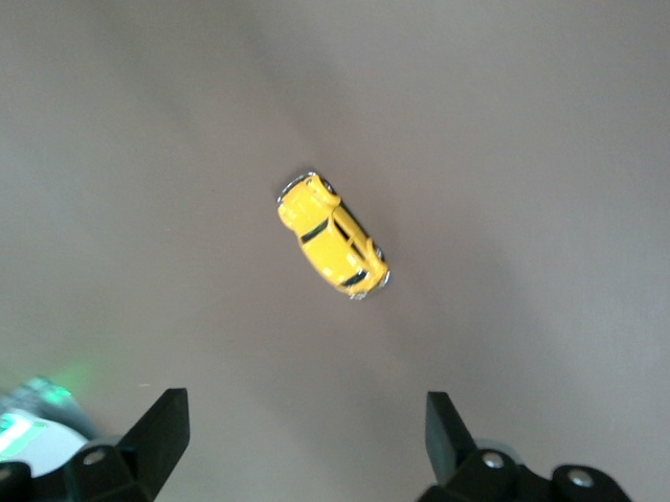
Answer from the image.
- Give the depth of the yellow beetle car relative to the camera. I need it in inches. A rough figure will do.
= 12
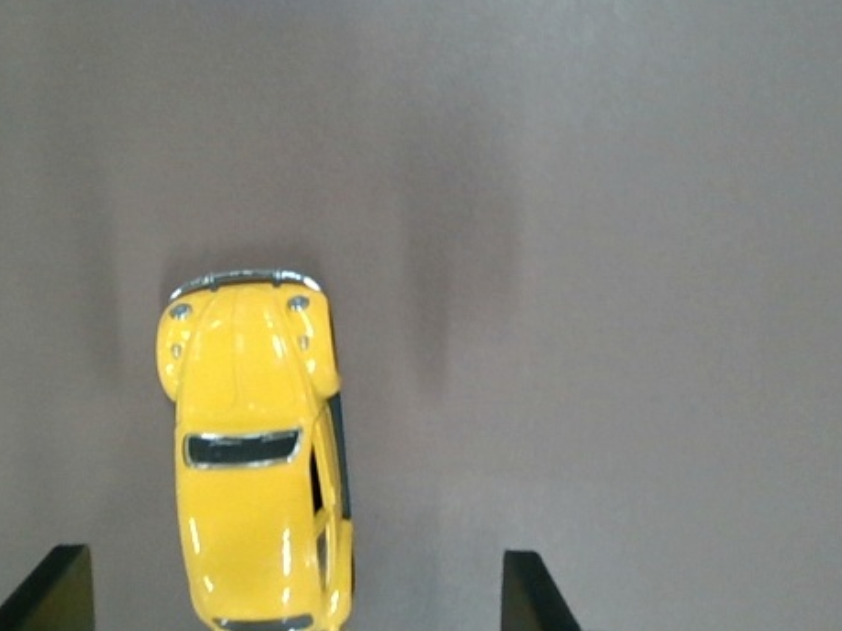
- Give the depth of the yellow beetle car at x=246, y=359 relative to the camera. I need it in inches. A rough figure will do.
= 7
